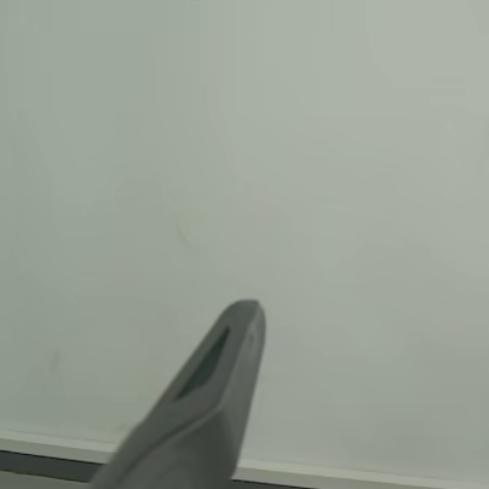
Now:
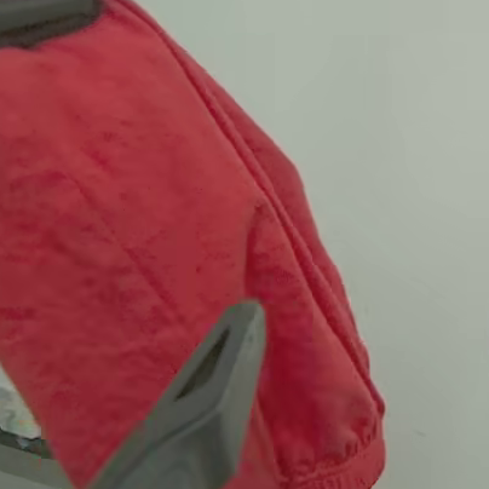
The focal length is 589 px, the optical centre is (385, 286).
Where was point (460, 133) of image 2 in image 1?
[276, 59]
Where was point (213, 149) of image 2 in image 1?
moved
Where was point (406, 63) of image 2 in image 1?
out of view
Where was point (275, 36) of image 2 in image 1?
out of view
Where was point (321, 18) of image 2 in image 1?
out of view
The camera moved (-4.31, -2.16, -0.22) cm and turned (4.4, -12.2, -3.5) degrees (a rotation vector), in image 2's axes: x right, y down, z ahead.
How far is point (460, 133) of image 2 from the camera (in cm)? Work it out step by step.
In image 1: (276, 59)
Lens distortion: small
With the camera's turn undone = (276, 59) rotated by (-4.4, 12.2, 3.5) degrees = (416, 110)
Disparity in x = 416 − 460 = -44 px
Pixels from centre = 416 − 385 = 31 px
Depth = (focal length × move right − pixels from centre × move ahead) ÷ disparity = (589 × (-4.31) − 31 × (-0.22)) ÷ (-44) = (-2538.59 − (-6.82)) ÷ (-44) = -2531.77 ÷ (-44) = 57.5 cm
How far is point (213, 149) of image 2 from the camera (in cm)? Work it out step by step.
In image 1: it moved, so can't triangulate
Estimated depth ≈ 17.6 cm
